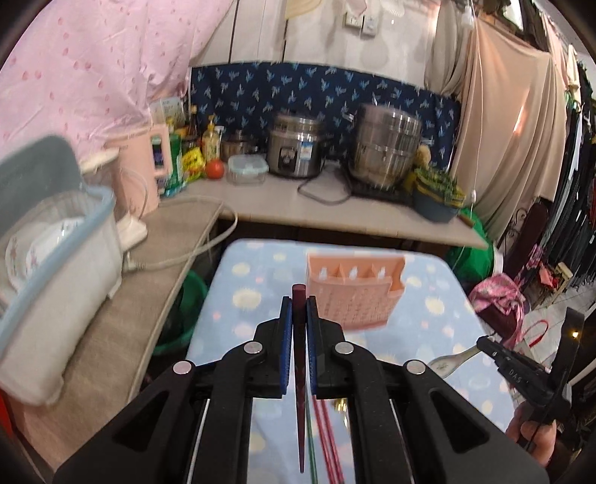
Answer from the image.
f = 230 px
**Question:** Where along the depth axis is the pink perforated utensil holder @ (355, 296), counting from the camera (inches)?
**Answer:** 14.7 inches.

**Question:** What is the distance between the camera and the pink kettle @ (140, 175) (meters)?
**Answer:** 0.512 meters.

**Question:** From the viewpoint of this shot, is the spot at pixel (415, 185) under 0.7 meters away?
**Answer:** Nope.

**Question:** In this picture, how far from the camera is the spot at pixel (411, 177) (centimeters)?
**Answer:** 92.5 centimeters.

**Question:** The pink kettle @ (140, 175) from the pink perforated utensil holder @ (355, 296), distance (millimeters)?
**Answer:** 612 millimeters.

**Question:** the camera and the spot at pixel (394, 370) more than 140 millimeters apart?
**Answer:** Nope.

